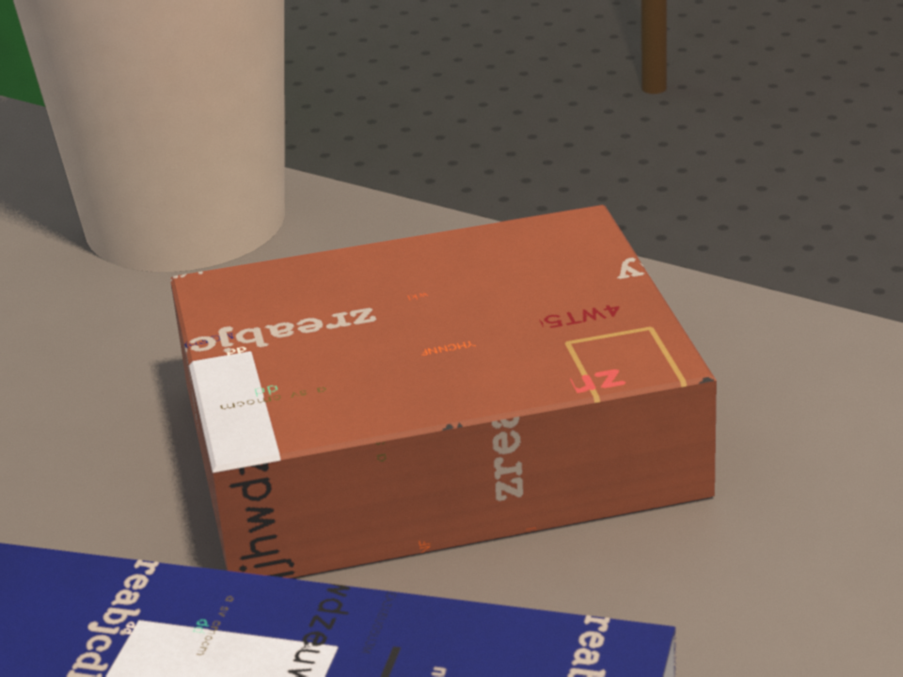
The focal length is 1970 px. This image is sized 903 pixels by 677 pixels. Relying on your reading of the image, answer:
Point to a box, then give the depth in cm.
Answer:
[439,392], 36.5 cm

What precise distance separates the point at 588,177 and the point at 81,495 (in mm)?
1665

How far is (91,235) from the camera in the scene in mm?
471

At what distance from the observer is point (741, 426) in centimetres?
39.9

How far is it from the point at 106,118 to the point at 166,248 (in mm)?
36

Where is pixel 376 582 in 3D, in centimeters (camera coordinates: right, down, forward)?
(-1.4, 4.5, 36.4)

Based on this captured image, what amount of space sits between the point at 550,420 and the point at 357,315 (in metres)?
0.05

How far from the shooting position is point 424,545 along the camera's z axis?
368 millimetres

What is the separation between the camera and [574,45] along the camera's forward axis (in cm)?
231.0

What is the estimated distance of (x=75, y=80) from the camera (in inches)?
17.22

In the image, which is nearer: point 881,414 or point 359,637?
point 359,637

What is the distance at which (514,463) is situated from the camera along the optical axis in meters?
0.36

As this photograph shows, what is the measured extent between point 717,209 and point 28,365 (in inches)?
61.86

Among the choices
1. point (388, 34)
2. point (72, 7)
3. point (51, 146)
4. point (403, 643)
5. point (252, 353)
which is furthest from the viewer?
point (388, 34)

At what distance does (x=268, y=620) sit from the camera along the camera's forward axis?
1.014 feet

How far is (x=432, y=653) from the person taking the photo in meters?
0.30

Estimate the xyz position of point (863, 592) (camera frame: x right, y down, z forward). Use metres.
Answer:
(0.074, 0.046, 0.353)

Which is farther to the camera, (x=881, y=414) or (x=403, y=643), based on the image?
(x=881, y=414)
